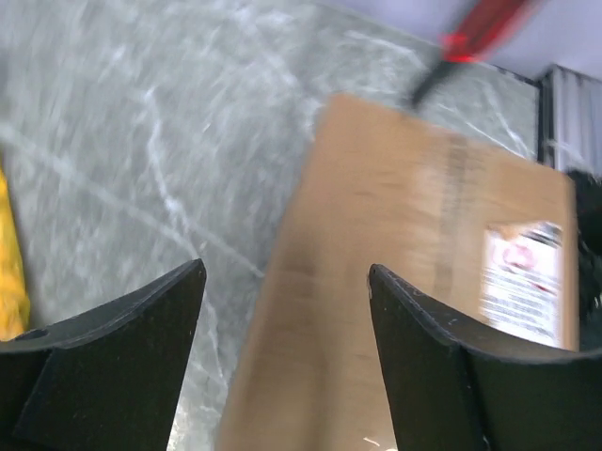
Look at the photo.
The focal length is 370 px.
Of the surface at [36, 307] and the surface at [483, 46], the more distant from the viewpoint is the surface at [36, 307].
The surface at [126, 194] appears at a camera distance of 38.2 cm.
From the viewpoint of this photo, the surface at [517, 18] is 20.2 cm away.
